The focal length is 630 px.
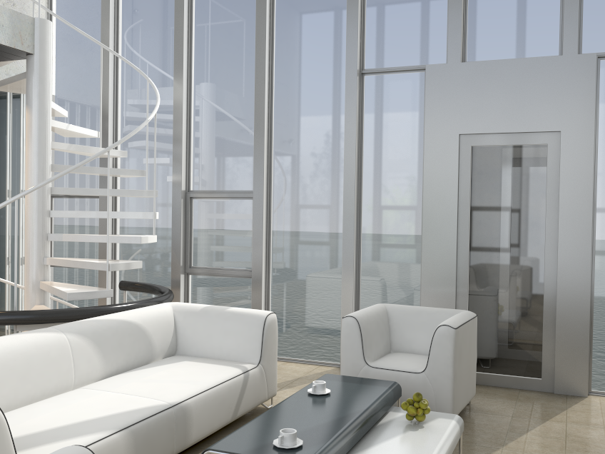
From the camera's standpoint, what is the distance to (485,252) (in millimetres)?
5238

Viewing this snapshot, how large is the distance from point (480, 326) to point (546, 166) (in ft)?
4.67

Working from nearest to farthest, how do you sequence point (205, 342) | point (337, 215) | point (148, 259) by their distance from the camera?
point (205, 342)
point (337, 215)
point (148, 259)

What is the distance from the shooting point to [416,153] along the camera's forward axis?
5545 mm

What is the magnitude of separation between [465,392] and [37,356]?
273cm

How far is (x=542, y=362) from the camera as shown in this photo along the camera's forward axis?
505 cm

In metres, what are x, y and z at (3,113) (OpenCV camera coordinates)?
(-3.13, -1.19, 6.74)

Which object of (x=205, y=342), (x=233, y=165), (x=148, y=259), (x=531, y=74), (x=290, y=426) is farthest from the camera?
(x=148, y=259)

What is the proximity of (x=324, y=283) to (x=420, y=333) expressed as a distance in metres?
1.42

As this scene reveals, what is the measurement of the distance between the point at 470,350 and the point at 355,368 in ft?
2.71

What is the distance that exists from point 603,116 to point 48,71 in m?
4.59

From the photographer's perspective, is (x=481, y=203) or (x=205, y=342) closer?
(x=205, y=342)

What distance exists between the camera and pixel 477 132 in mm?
5223

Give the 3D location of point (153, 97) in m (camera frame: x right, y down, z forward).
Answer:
(-1.55, -1.34, 6.64)

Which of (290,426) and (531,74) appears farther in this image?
(531,74)

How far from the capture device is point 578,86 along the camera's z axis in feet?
16.1

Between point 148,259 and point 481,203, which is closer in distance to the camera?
point 481,203

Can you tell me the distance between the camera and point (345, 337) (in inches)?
174

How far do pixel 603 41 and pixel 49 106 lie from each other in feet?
15.1

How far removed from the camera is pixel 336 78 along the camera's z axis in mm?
5834

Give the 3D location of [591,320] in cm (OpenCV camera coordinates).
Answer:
(232, 75, 499)

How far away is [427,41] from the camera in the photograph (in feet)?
18.0

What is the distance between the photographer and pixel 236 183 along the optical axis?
6.26 m
